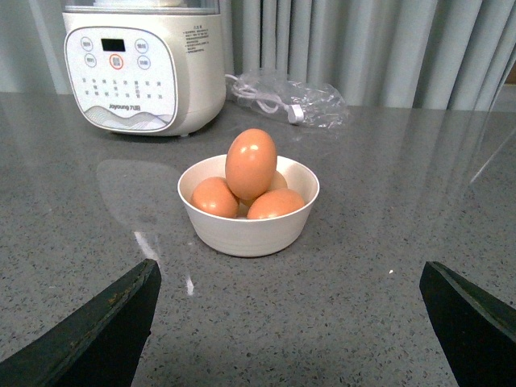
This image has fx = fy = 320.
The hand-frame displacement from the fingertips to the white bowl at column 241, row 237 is 2 centimeters left, 7 centimeters down and 11 centimeters forward.
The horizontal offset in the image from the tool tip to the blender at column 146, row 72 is 15 centimeters left.
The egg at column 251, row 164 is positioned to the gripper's left.
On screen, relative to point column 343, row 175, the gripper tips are lower.
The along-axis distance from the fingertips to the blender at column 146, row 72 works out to 35 centimeters.
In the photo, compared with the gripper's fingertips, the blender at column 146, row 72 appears higher.
